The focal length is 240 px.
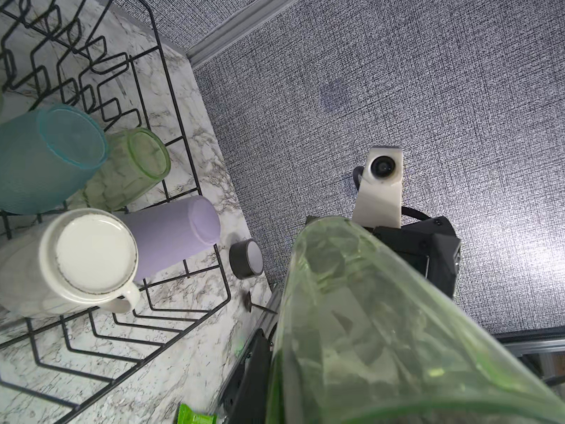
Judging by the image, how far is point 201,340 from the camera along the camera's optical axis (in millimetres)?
423

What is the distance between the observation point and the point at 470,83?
58.9cm

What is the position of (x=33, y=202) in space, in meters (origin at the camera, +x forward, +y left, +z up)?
(0.211, 0.233, 0.008)

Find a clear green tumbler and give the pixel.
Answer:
[382,330]

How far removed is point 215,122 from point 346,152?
1.392ft

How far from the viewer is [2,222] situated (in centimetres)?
22.5

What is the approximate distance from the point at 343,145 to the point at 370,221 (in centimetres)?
47.2

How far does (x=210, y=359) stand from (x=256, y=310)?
0.210 m

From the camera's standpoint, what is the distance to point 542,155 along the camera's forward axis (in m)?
0.578

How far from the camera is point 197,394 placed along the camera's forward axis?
38.2cm

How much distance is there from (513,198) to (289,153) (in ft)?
1.869

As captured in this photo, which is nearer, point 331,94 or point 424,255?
point 424,255

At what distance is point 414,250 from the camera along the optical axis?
8.81 inches

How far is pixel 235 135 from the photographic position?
0.758 meters

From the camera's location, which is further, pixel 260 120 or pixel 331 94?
pixel 260 120

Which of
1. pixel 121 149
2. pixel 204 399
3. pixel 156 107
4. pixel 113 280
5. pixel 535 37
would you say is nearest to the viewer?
pixel 113 280

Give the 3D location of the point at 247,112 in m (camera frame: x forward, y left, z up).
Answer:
(0.735, 0.110, 0.287)

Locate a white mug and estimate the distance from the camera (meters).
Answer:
(96, 254), 0.200 meters

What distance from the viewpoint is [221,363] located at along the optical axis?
45.4 centimetres
